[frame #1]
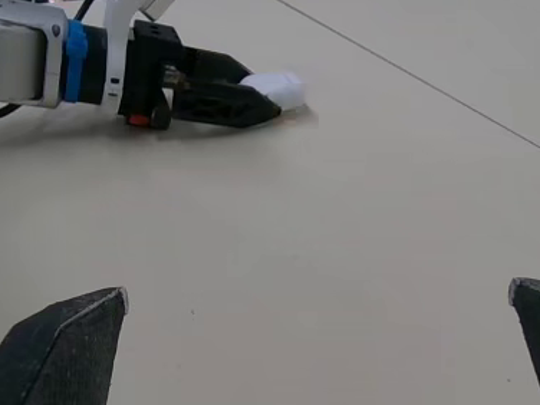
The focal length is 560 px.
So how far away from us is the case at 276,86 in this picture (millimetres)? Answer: 406 millimetres.
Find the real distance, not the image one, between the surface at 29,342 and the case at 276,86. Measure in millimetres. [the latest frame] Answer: 350 millimetres.
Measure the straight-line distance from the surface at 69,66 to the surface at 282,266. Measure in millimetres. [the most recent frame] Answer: 192 millimetres.
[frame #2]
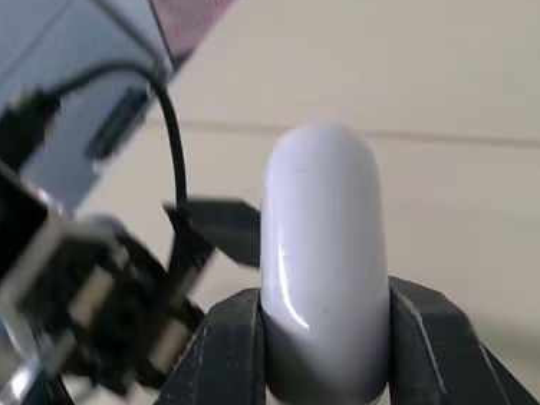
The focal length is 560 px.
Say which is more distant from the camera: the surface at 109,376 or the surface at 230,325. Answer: The surface at 109,376.
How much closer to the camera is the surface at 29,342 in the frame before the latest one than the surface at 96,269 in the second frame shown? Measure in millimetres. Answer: 123 millimetres.
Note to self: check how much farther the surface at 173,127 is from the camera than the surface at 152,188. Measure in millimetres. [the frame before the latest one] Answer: 74 millimetres.
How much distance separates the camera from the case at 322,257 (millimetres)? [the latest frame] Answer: 87 millimetres.
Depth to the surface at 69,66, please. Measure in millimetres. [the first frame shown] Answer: 355 millimetres.
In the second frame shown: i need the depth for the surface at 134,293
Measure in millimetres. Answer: 200 millimetres.
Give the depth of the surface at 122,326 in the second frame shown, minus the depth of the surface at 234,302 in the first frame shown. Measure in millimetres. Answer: -55 millimetres.
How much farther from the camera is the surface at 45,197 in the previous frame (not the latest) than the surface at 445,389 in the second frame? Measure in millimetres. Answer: 252 millimetres.
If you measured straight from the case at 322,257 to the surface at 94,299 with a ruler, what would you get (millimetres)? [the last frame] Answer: 129 millimetres.
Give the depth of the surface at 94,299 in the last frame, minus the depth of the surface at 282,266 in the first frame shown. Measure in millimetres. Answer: -82 millimetres.
